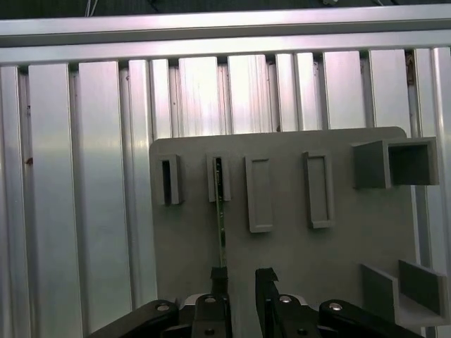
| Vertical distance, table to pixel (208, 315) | 4.8 inches |
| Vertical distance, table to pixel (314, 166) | 0.6 inches |
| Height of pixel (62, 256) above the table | 0.0 inches |
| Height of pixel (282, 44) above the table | 0.0 inches |
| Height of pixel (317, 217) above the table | 0.7 inches |
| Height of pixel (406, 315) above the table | 1.5 inches |
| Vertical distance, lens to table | 8.8 inches |
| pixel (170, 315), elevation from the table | 4.6 inches |
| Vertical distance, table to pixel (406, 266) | 0.6 inches |
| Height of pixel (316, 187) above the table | 0.6 inches |
